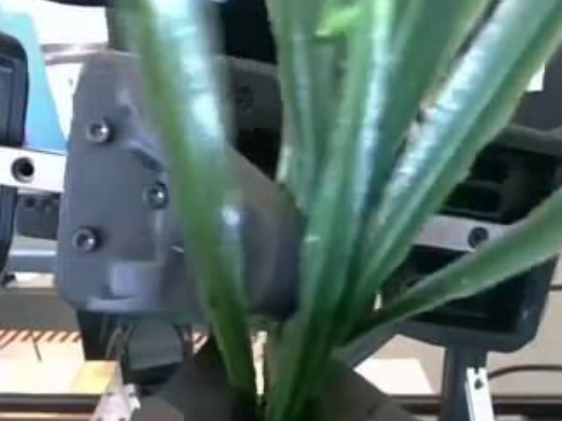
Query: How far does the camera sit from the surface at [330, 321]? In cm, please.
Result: 7.8 centimeters
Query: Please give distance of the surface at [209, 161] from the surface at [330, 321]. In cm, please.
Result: 2.8 centimeters
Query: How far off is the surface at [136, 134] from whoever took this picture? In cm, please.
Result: 11.6 centimeters
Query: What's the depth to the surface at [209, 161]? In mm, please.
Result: 78 millimeters
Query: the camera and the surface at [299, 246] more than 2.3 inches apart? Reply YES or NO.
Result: YES
